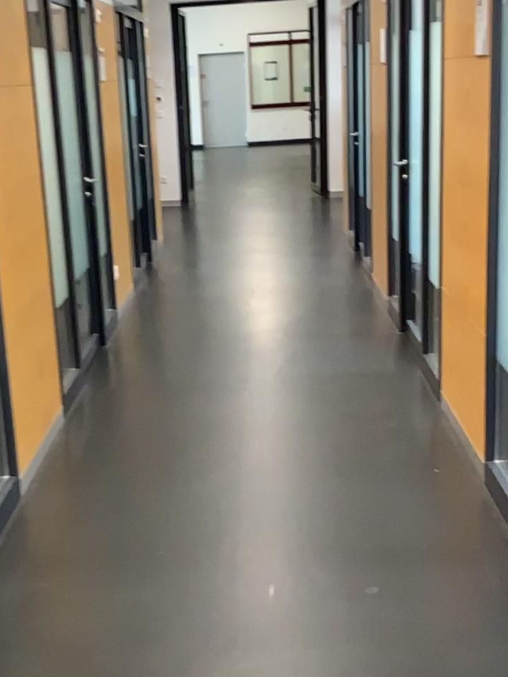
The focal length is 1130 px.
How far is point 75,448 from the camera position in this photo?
482cm

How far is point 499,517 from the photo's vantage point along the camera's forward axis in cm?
388

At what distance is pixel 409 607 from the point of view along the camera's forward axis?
335cm

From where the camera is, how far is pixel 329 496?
4233 mm

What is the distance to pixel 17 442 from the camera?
14.7ft

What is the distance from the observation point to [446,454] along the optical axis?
4.59m

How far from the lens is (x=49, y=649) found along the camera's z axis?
3.17m
